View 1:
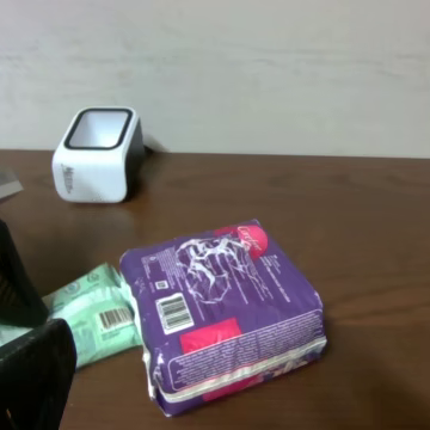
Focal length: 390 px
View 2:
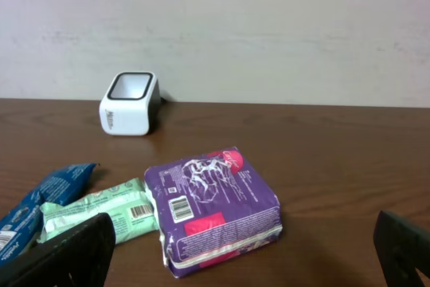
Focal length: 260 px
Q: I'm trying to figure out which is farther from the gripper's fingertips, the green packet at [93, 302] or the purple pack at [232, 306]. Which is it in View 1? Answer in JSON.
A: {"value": "green packet"}
